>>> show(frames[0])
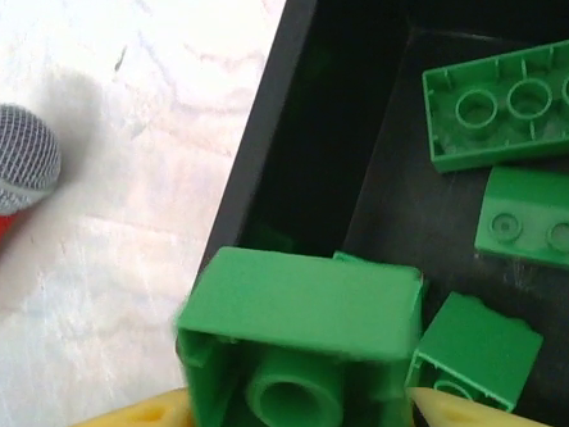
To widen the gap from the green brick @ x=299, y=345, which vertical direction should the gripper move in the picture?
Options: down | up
down
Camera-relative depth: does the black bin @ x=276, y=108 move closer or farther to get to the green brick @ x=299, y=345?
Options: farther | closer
closer
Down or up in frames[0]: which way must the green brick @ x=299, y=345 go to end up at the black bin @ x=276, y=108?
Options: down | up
up
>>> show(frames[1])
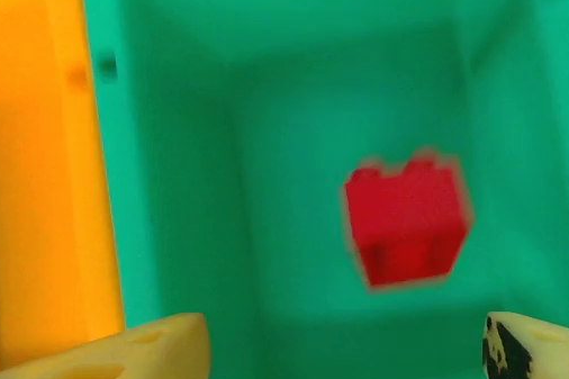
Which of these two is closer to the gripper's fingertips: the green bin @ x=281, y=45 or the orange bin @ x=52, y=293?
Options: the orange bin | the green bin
the green bin
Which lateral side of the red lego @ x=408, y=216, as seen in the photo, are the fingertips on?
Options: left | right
left
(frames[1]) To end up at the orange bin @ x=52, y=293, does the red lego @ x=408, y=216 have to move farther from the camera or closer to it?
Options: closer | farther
farther
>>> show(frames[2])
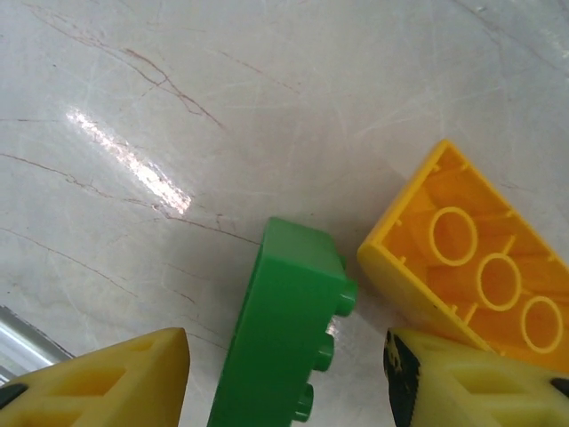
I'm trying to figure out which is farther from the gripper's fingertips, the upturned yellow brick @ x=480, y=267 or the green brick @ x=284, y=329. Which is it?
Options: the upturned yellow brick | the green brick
the upturned yellow brick
